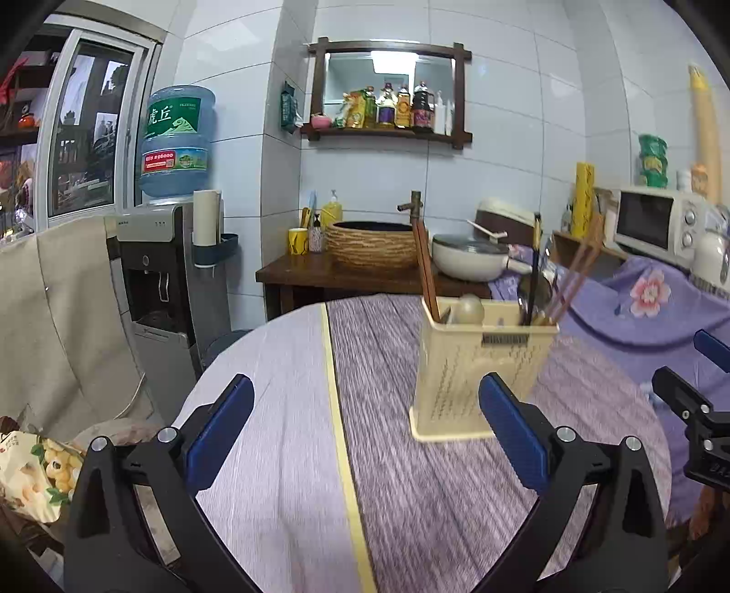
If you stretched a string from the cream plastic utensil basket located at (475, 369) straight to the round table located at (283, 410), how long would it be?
That's roughly 0.24 meters.

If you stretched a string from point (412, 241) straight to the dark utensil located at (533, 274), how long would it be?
That's roughly 0.65 meters.

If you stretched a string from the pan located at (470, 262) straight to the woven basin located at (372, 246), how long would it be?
That's roughly 0.32 meters.

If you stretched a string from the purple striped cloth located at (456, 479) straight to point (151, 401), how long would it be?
That's roughly 1.24 meters.

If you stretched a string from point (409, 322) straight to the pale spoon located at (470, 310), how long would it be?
That's roughly 0.30 meters.

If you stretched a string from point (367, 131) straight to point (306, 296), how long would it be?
That's roughly 0.74 meters.

